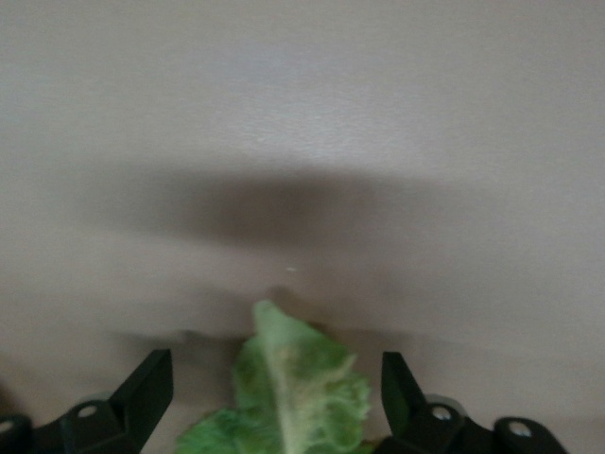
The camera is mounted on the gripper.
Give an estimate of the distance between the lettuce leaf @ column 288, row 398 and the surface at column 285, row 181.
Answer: The 3D distance between the lettuce leaf @ column 288, row 398 and the surface at column 285, row 181 comes to 92 mm.
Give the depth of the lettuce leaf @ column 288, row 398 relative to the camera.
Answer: The z-distance from the camera to the lettuce leaf @ column 288, row 398 is 154 mm.
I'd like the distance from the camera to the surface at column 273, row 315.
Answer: The camera is separated from the surface at column 273, row 315 by 157 mm.
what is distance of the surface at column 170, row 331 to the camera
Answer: The surface at column 170, row 331 has a depth from the camera of 167 mm.
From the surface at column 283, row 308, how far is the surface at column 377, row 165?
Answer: In the real scene, the surface at column 283, row 308 and the surface at column 377, row 165 are separated by 75 mm, point to point.
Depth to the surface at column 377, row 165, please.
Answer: The depth of the surface at column 377, row 165 is 155 mm.
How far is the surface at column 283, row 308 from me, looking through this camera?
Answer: From the lens, the surface at column 283, row 308 is about 165 mm away.
